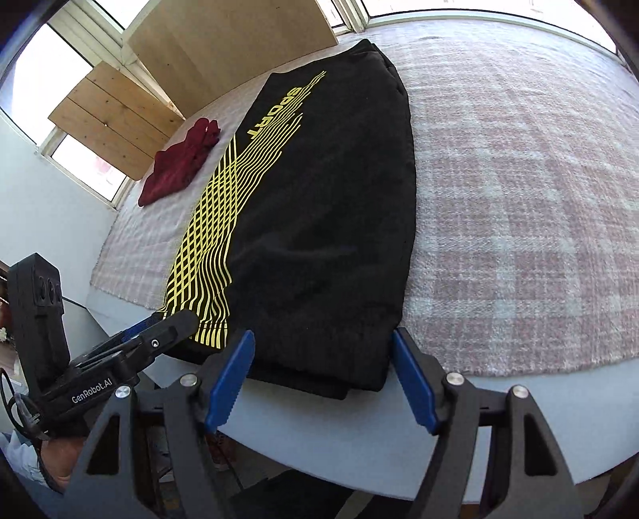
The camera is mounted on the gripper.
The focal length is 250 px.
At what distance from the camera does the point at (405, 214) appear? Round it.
I'd estimate 5in.
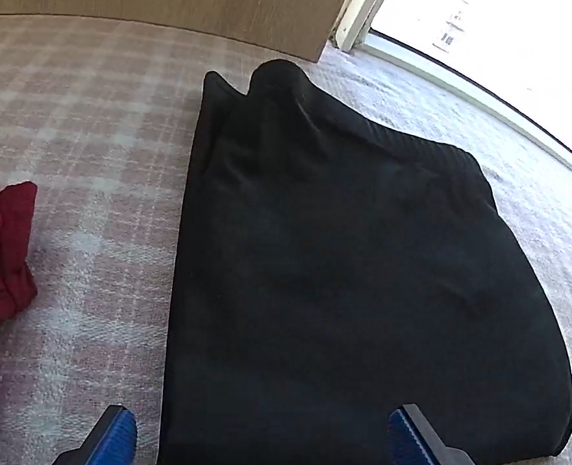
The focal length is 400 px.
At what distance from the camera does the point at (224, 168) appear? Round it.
I'd estimate 8in.
